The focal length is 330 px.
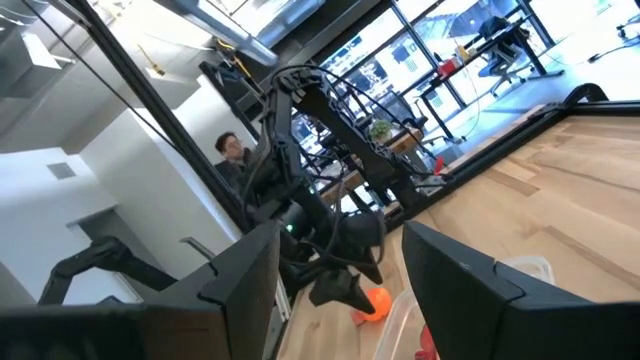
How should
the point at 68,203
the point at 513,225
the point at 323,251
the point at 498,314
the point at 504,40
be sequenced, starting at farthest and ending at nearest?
the point at 504,40 → the point at 68,203 → the point at 513,225 → the point at 323,251 → the point at 498,314

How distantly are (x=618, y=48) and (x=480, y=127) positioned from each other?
4.597 feet

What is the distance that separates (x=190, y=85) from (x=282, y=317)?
3973mm

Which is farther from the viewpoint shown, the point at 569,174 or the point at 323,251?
the point at 569,174

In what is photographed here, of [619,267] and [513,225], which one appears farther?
[513,225]

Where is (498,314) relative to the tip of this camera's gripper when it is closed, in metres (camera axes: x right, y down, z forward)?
(0.024, 0.008, -0.047)

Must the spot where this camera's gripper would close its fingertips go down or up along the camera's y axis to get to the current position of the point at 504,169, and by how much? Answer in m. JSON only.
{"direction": "up", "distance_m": 0.038}

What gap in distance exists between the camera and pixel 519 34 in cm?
372.2

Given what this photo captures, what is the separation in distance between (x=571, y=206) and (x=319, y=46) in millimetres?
4171

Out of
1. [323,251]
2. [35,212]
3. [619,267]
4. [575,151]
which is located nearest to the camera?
[619,267]

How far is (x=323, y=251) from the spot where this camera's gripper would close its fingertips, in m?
0.340

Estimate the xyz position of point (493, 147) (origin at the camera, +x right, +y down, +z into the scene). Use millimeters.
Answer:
(400, -72, 744)

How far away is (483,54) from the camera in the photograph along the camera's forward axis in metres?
3.844

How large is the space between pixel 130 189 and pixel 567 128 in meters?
3.964

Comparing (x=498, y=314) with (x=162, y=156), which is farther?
(x=162, y=156)

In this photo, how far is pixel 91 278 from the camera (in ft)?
9.382

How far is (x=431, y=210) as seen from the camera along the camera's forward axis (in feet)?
2.365

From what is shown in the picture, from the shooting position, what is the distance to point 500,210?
53.4cm

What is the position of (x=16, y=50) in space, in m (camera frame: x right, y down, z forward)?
(-2.110, -0.898, 2.265)

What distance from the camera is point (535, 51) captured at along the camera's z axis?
3811 mm

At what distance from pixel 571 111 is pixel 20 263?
3643mm

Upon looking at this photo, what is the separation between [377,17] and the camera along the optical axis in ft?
13.263

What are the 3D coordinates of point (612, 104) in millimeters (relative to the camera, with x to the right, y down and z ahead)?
(521, -132, 574)

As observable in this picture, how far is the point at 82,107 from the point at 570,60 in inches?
208.02

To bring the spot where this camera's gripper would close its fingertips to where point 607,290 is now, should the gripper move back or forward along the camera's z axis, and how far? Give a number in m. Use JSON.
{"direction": "forward", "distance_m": 0.192}

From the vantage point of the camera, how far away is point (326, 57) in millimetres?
4225

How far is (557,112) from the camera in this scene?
2.222 ft
